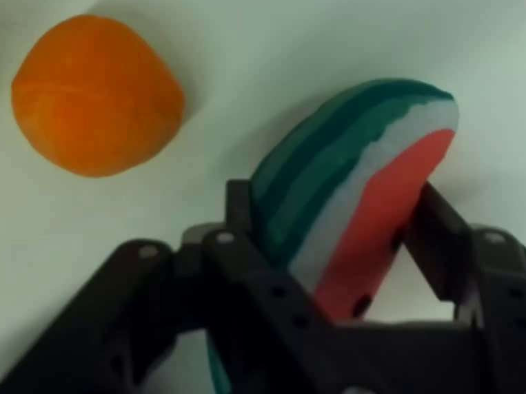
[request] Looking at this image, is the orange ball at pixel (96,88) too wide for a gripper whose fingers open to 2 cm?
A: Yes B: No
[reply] A
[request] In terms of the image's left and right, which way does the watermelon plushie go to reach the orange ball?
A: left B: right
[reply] A
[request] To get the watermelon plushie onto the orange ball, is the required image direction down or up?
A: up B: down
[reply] A
